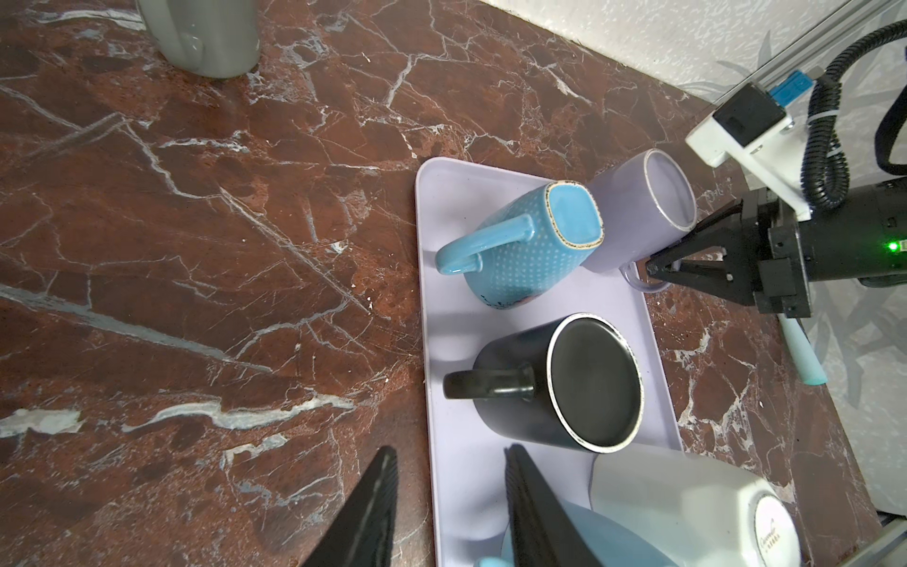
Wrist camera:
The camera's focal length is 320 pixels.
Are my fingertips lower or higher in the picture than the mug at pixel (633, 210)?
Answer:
Lower.
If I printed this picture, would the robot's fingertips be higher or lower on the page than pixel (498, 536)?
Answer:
Higher.
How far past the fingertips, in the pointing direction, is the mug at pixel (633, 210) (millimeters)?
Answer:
209 mm.
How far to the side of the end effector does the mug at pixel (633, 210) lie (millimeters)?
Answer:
Right by 161 mm.
